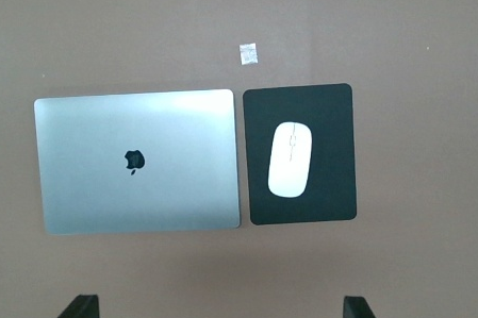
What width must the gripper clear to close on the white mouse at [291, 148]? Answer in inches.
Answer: 2.3
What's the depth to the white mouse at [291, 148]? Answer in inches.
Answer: 24.5
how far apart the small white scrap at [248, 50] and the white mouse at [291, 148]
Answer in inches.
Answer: 6.3
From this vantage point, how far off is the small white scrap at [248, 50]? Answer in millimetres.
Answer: 614
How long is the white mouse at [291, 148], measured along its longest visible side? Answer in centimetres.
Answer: 11.5
